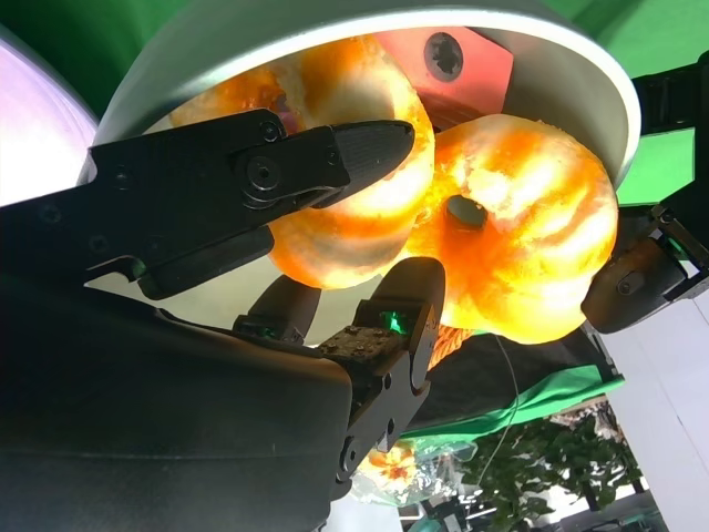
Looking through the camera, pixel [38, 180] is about 0.2 metres away.
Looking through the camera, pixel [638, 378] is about 2.1 metres away.
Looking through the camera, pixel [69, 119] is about 0.2 metres away.
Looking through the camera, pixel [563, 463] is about 3.9 metres away.
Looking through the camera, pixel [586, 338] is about 1.1 metres away.
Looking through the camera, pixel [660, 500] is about 2.0 metres away.
